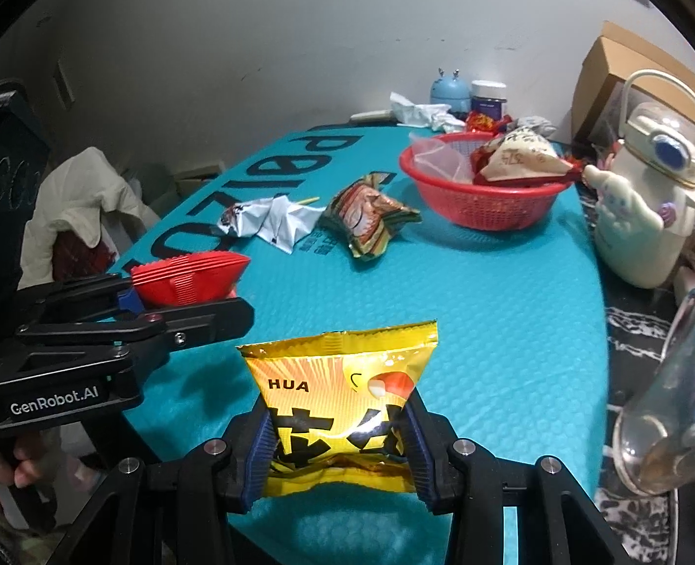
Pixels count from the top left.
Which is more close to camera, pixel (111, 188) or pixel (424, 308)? pixel (424, 308)
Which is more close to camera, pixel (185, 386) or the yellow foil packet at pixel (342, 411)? the yellow foil packet at pixel (342, 411)
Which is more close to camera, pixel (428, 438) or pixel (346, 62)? pixel (428, 438)
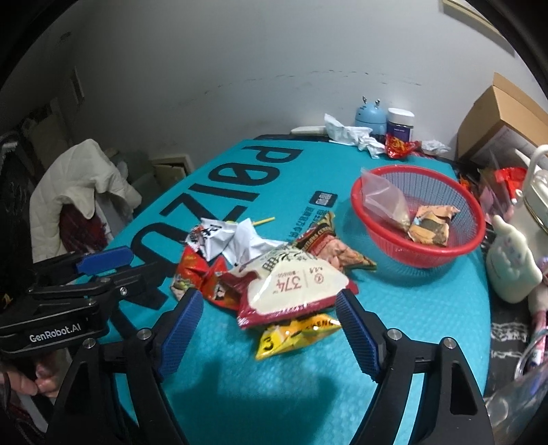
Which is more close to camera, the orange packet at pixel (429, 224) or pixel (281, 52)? the orange packet at pixel (429, 224)
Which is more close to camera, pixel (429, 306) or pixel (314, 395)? pixel (314, 395)
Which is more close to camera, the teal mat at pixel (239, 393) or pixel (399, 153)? the teal mat at pixel (239, 393)
